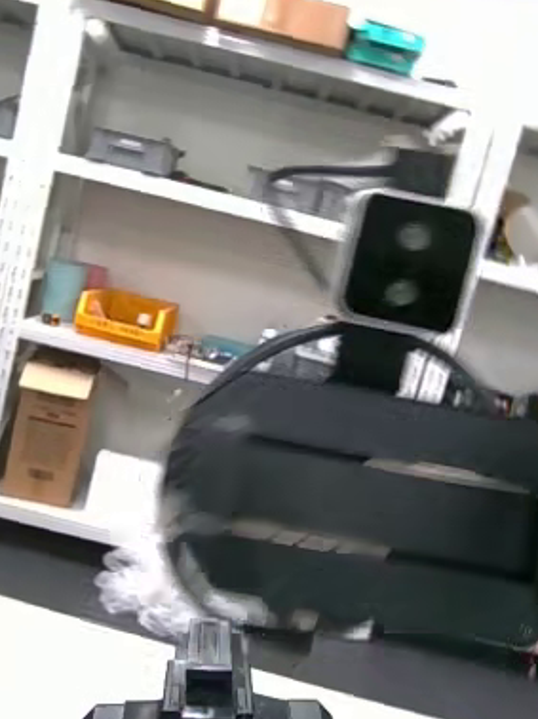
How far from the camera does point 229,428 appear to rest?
0.724 ft

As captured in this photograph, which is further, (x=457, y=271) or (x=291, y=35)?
(x=291, y=35)

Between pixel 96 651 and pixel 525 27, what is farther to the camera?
pixel 525 27

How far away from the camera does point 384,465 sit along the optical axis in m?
0.22

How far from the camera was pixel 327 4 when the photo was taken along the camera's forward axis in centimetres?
230.4

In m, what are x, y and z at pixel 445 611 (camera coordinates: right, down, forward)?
(0.052, 0.075, 0.221)

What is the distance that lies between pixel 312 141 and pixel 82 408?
1316 mm

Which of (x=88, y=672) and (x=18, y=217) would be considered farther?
(x=18, y=217)

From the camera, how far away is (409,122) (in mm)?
2815

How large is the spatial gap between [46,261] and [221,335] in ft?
2.33

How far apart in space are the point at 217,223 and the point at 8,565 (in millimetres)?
1447

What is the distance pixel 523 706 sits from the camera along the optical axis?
7.934 ft

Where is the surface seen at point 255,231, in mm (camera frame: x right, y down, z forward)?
(-54, -487, 2864)

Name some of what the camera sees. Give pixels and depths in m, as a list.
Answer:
- plug [208, 676]: 0.110 m

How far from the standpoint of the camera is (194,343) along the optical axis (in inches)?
106.45

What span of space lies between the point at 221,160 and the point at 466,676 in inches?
80.85

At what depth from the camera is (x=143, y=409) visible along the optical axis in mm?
2848

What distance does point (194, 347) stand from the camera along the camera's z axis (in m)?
2.67
